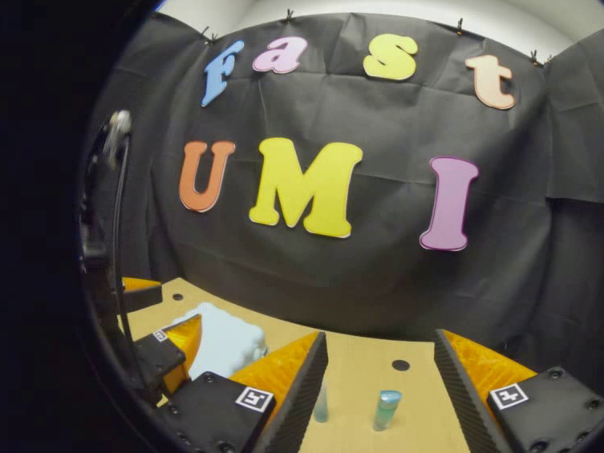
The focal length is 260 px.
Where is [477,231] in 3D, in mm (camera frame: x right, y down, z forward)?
(544, 10, 694)

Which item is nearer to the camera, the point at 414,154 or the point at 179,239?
the point at 414,154

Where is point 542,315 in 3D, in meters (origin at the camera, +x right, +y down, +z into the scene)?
(0.867, 0.379, 0.619)

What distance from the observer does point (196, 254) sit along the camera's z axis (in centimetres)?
105.1

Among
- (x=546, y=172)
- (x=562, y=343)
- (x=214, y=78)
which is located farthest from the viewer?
(x=214, y=78)

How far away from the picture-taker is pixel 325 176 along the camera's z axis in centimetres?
81.3

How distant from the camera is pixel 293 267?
2.843 ft

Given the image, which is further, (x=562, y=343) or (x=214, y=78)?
(x=214, y=78)

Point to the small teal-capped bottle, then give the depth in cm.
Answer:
(387, 409), 35.3 cm

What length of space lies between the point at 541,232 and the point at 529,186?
0.203 meters

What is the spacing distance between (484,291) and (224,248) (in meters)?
0.960

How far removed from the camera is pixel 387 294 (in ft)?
2.550

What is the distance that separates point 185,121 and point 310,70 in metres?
0.623

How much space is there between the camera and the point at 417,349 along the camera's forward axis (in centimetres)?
70.9

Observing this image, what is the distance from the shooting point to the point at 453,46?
0.699 metres

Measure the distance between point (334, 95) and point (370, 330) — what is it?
0.935m

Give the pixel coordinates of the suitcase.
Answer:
(224, 341)

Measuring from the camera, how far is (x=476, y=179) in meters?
0.673

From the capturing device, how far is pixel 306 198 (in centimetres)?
83.7
